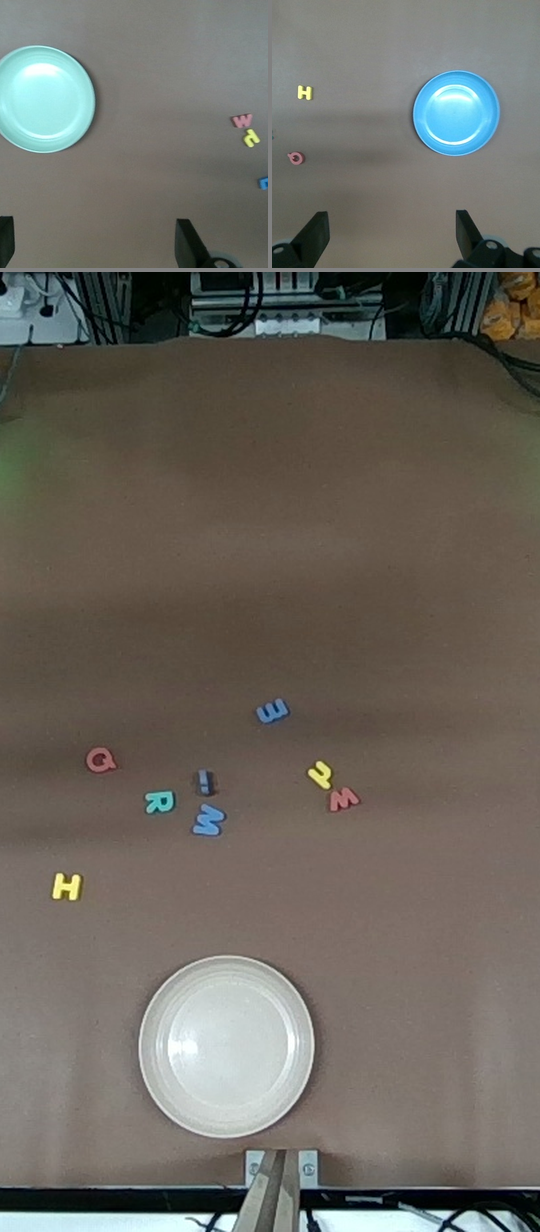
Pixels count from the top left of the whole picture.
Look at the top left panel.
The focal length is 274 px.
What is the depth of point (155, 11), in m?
0.499
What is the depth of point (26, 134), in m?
0.538
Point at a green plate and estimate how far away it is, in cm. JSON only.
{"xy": [39, 99], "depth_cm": 52.7}
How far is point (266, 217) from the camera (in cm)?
59.1
